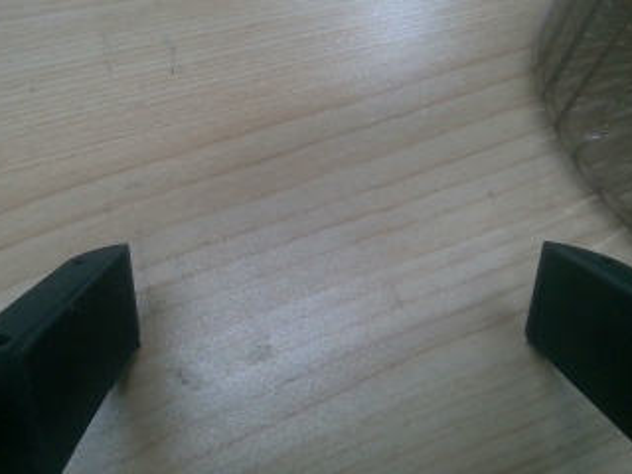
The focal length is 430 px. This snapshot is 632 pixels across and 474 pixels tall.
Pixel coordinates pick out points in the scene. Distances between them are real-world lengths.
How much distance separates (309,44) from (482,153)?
0.066 m

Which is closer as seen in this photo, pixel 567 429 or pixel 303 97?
pixel 567 429

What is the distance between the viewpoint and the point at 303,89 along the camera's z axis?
13.3cm

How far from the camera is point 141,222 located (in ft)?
0.358

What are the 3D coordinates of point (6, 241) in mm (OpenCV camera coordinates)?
(-80, 1, 104)

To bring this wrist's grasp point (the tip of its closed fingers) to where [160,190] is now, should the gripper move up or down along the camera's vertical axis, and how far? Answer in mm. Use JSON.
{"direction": "up", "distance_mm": 20}

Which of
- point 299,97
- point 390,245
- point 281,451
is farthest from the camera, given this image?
point 299,97

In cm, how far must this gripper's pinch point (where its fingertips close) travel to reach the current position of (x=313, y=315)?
1.7

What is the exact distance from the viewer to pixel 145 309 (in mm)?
99

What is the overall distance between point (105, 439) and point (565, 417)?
97mm

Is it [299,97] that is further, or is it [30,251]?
[299,97]

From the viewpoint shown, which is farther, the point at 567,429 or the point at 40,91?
the point at 40,91

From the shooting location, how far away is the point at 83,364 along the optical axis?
6.5cm

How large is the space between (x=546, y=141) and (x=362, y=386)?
0.089 metres

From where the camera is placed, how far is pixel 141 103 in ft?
0.418

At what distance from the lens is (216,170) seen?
11.8 cm

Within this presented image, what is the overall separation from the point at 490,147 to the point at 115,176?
0.349 ft

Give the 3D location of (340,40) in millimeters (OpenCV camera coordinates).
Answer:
(8, -66, 144)

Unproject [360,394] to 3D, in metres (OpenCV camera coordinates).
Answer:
(0.009, 0.034, 0.094)

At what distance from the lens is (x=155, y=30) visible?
0.468 feet

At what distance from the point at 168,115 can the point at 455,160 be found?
0.085 meters

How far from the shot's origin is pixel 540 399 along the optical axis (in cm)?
9.6

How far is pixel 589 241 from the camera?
0.114 m

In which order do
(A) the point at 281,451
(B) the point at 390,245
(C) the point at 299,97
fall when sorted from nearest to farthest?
(A) the point at 281,451 < (B) the point at 390,245 < (C) the point at 299,97

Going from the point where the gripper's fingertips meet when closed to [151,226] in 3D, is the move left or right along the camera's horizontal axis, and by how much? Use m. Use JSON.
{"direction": "left", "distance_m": 0.044}

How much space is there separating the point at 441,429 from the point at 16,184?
0.123 m

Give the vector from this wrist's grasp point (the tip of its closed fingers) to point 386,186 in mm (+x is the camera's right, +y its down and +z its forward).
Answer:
(18, -21, 4)
